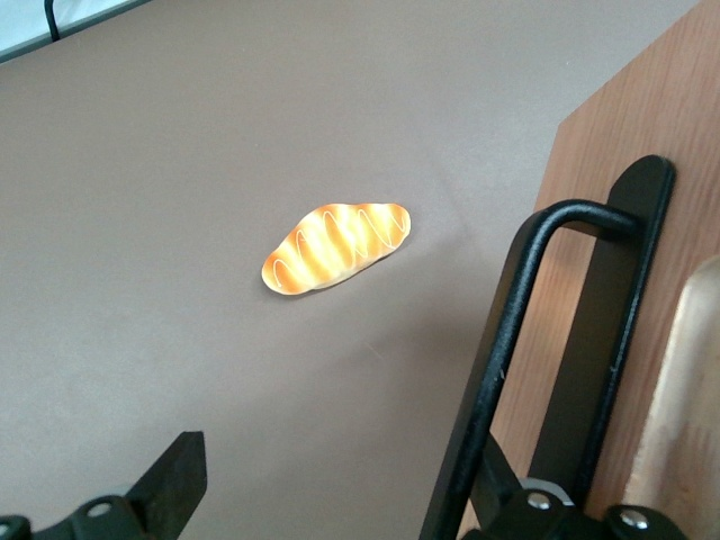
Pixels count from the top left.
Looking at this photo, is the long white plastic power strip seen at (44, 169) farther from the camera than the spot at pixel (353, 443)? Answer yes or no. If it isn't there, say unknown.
unknown

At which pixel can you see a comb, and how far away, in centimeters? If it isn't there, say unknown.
unknown

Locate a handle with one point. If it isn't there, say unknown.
(503, 326)

